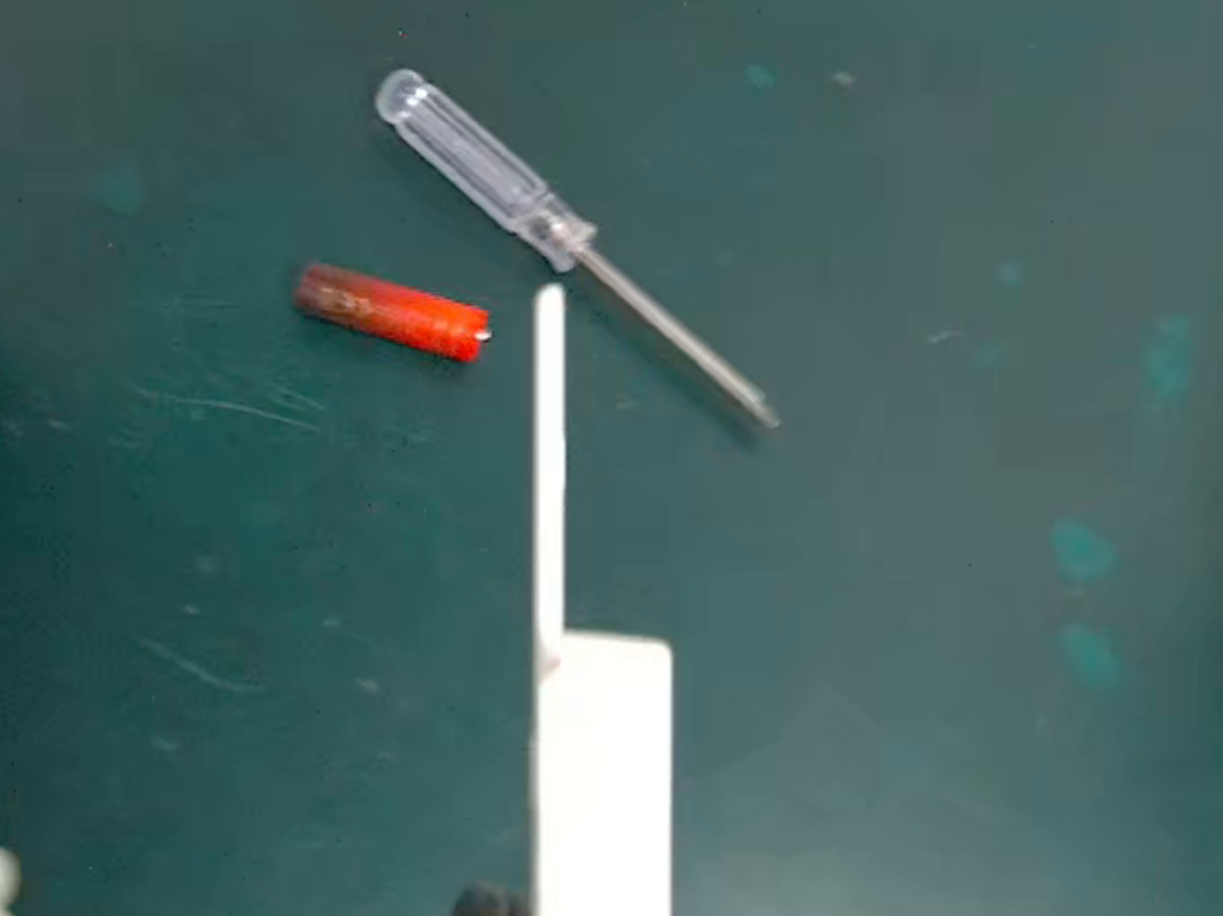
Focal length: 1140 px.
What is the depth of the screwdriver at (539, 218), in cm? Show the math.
Physical span ≈ 14.5 cm
Endpoints: (384, 81), (775, 427)
Apparent span = √((775 − 384)² + (427 − 81)²) = 522 px
Depth = focal length × physical span ÷ apparent span = 1140 × 14.5 ÷ 522 = 31.7 cm
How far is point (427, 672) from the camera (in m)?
0.255
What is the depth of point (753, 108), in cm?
37.3
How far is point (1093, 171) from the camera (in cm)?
39.8
